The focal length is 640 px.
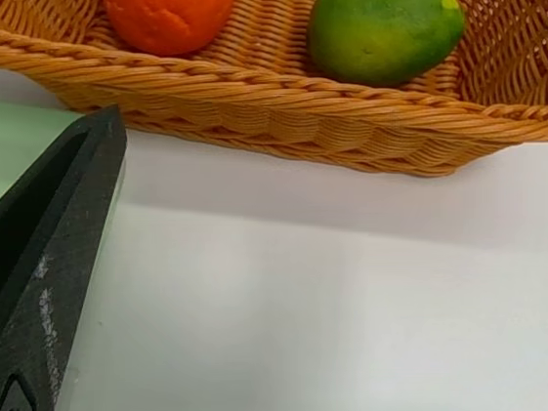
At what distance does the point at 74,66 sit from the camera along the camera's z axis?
0.267 m

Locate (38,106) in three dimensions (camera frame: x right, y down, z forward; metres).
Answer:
(-0.133, -0.057, 0.366)

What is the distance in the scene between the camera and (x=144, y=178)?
0.347 metres

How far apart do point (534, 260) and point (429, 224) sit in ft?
0.197

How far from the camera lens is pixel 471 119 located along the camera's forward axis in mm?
270

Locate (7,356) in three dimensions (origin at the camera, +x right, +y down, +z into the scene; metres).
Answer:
(-0.032, 0.018, 0.079)

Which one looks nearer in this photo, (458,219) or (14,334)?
(14,334)

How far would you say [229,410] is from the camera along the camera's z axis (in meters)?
0.283

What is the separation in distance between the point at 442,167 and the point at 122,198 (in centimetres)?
17.1

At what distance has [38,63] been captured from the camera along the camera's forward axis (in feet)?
0.872

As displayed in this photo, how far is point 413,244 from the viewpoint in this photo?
1.114 ft

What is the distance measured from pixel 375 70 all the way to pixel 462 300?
12.7cm

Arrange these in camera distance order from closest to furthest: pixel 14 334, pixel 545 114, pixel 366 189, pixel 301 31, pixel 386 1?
pixel 14 334 < pixel 545 114 < pixel 386 1 < pixel 366 189 < pixel 301 31

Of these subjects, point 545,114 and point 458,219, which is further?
point 458,219

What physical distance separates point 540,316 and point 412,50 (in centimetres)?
15.2

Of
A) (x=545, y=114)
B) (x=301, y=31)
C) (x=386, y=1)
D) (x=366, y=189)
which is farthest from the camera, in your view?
(x=301, y=31)

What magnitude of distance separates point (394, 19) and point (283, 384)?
187 millimetres

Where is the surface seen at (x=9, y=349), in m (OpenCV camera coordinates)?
(-0.032, 0.017, 0.080)

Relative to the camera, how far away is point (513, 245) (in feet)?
1.131

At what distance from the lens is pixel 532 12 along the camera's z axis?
0.330 metres

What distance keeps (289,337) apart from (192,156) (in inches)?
4.60

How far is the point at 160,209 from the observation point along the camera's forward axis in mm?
337

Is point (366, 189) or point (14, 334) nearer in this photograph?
point (14, 334)
